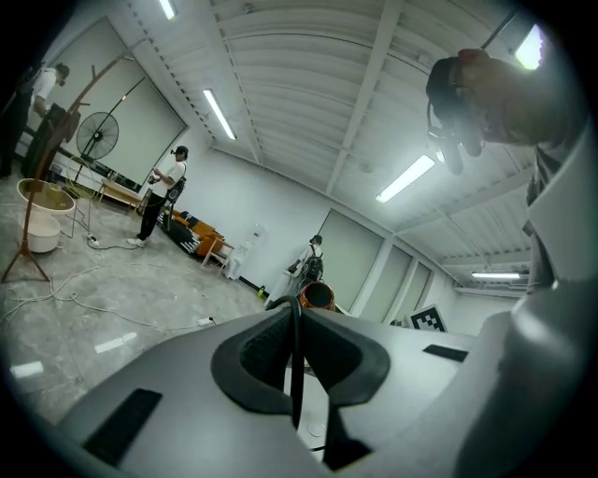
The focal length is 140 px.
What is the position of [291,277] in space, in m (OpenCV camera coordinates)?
(-0.069, 0.705, 2.505)

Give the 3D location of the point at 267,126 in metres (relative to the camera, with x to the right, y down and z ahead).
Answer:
(-0.524, -2.111, 2.209)

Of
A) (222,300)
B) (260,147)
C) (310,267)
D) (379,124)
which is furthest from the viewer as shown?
(260,147)

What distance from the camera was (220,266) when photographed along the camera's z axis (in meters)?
2.997

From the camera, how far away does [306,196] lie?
3.348 meters

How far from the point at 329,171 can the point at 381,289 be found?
3.035m

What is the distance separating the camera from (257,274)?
3069 millimetres

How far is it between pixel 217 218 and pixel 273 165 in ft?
6.365

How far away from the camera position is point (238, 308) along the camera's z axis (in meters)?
1.897

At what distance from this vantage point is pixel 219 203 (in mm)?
3308

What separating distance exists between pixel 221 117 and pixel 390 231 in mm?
4397

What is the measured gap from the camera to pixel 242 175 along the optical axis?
341.6 centimetres

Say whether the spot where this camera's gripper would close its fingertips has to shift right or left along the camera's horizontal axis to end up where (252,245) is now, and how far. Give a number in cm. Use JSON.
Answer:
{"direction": "left", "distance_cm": 92.8}

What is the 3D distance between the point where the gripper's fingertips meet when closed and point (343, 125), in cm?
224.8

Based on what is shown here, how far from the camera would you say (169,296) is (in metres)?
1.188

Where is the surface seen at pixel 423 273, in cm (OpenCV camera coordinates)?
(357.0, 95.5, 309.4)

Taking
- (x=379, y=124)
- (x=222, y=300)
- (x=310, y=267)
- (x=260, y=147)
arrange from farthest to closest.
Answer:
(x=260, y=147), (x=310, y=267), (x=222, y=300), (x=379, y=124)

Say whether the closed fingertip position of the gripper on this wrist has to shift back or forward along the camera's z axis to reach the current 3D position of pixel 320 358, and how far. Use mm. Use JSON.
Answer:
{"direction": "back", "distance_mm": 32}

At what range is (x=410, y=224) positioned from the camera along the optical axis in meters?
2.495

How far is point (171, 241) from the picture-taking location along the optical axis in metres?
2.459

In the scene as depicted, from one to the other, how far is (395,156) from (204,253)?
3732 millimetres

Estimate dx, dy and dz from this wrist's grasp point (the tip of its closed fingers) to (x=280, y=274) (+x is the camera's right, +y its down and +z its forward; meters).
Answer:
(-0.342, 0.730, 2.974)

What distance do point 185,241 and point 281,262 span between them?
6.918ft

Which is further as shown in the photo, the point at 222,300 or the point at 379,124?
the point at 222,300

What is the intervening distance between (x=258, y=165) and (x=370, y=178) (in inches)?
109.18

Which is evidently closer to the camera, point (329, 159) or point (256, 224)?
point (329, 159)
